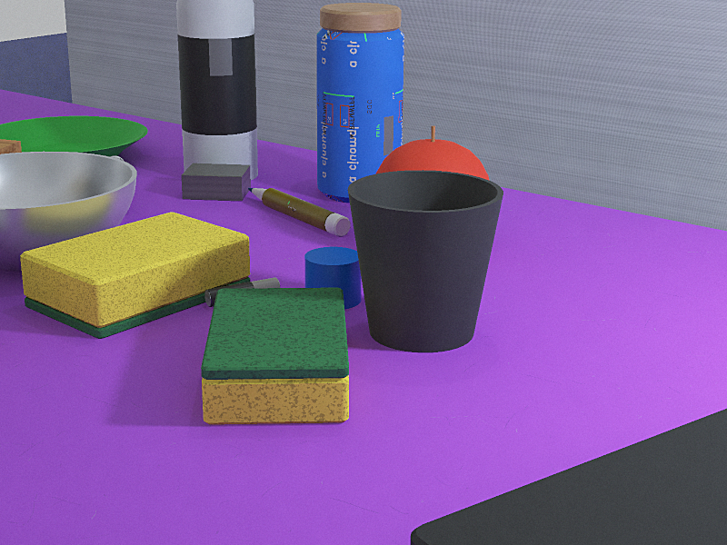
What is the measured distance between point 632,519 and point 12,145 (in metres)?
0.62

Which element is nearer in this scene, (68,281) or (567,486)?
(567,486)

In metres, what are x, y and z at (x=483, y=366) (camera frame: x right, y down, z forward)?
(0.061, 0.048, 0.591)

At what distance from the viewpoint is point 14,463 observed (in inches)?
19.41

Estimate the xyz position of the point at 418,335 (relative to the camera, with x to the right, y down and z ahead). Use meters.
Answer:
(0.029, 0.033, 0.602)

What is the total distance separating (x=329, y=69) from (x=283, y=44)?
507 millimetres

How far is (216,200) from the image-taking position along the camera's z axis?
87.2cm

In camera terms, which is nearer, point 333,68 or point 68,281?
point 68,281

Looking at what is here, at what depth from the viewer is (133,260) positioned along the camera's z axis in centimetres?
64.2

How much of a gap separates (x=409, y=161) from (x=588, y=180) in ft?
1.47

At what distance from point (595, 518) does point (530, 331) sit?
0.689ft

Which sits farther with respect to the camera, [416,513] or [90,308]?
[90,308]

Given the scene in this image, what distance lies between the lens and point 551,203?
873mm

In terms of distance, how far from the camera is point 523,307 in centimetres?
66.9

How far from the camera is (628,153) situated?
1.10 metres

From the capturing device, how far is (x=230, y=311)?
582mm

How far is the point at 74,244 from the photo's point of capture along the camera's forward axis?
2.187 ft
